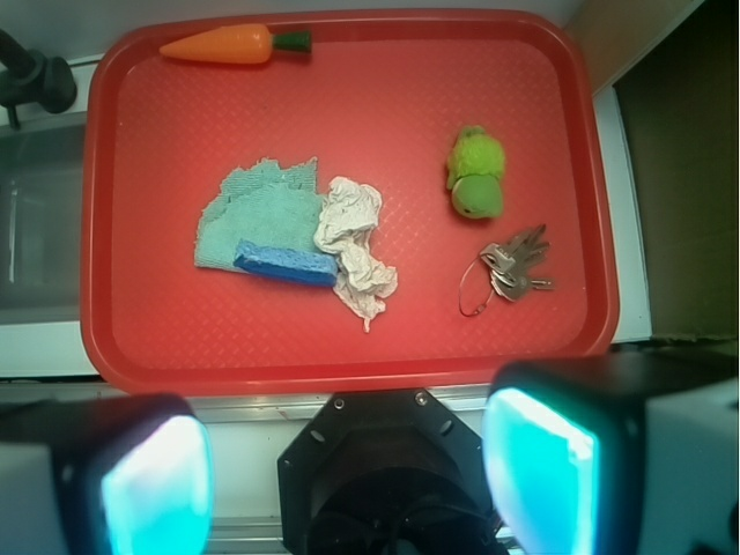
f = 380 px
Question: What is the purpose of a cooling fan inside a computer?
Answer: A cooling fan moves air through the computer to carry heat away from its components.

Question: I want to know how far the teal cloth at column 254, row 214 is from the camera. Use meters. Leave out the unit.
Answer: 0.294

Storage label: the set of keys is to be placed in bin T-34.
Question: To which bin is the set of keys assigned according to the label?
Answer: The set of keys is assigned to bin T-34.

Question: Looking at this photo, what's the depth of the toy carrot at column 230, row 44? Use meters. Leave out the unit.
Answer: 0.297

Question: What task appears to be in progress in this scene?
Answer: The gripper appears to be positioned to pick up or sort the assorted items on the tray.

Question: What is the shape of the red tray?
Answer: The red tray is a rectangle with rounded corners.

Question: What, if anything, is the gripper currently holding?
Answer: Nothing at all.

